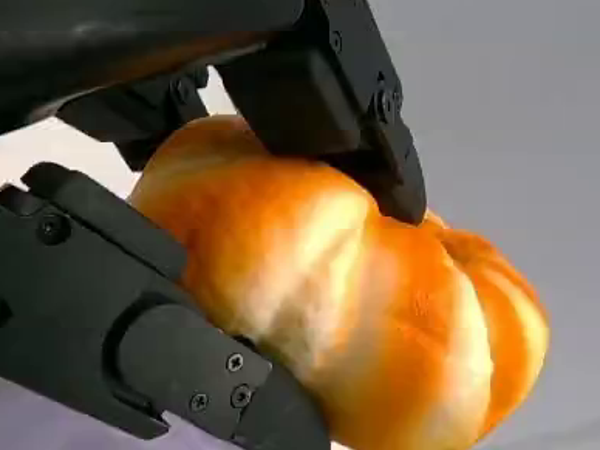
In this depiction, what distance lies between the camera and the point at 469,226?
0.428 meters

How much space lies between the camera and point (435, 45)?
38.9 cm

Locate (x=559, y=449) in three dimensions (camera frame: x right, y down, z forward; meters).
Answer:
(0.195, 0.169, 0.464)

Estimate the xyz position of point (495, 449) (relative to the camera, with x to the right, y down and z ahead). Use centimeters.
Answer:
(15.4, 17.6, 48.7)

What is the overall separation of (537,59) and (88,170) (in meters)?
0.272

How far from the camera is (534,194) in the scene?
0.403 metres

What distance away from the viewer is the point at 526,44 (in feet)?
1.211

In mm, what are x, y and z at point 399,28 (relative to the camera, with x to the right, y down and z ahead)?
(66, -131, 394)

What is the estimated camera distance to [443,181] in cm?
42.2

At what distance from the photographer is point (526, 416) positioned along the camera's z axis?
0.466 m

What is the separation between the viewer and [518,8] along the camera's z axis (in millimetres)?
363

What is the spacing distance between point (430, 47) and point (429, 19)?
18mm

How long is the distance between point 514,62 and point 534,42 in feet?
0.056

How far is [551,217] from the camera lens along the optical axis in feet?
1.329

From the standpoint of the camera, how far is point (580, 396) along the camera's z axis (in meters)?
0.443
